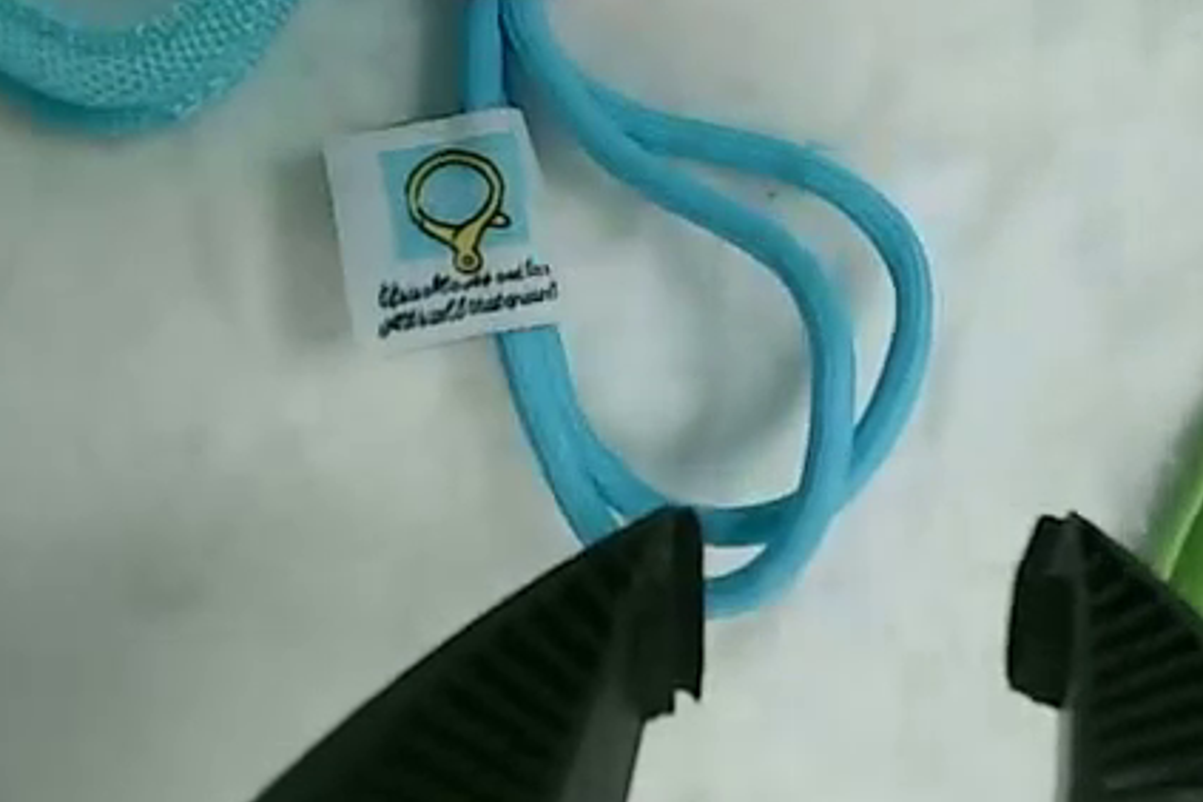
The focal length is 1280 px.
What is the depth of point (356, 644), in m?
0.177
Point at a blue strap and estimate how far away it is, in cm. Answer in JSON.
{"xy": [629, 137], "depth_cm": 17.2}
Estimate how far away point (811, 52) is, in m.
0.179
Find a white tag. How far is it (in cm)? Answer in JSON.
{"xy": [433, 200], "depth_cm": 17.1}
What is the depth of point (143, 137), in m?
0.171
